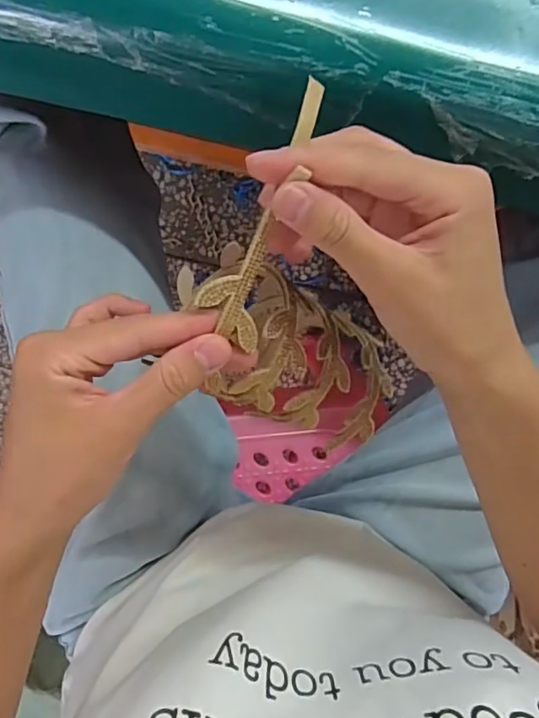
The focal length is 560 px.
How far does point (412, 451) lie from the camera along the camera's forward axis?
17.47 inches

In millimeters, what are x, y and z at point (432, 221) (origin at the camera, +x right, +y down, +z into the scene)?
(62, -52, 213)

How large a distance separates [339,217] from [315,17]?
12.2 cm

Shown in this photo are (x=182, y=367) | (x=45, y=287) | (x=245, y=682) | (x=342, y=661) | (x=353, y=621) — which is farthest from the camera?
(x=45, y=287)

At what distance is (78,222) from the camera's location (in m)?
0.366

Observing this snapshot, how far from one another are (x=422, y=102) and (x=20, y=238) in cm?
25.5

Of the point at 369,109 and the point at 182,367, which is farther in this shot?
the point at 369,109

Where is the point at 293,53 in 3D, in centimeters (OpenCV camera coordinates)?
(1.1, -14.6, 27.1)

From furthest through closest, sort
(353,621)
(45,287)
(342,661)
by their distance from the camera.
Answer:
1. (45,287)
2. (353,621)
3. (342,661)

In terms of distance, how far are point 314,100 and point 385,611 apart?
269 millimetres

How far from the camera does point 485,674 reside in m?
0.251

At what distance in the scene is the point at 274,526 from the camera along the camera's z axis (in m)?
0.411

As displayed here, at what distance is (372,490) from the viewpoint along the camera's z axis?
45.0 cm

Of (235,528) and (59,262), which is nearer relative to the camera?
(59,262)

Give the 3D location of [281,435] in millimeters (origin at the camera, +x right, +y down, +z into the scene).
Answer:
(12, 80, 578)

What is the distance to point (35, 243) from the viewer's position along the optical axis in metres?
0.360

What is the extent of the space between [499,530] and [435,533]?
0.129 m

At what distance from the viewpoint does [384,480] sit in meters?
0.448

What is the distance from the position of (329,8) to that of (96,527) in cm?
34.7

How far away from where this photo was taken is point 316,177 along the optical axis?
209 millimetres

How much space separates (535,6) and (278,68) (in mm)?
126

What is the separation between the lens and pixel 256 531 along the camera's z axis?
1.330 feet

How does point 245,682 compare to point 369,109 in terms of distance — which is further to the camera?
point 369,109
